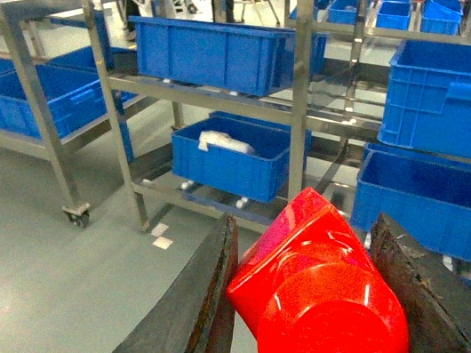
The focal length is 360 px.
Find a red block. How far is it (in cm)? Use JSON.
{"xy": [317, 294], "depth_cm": 6.7}
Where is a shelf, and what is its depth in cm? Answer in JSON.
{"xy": [303, 60], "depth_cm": 83.9}
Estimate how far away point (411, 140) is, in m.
0.715
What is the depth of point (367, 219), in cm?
113.3
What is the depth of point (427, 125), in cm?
69.4
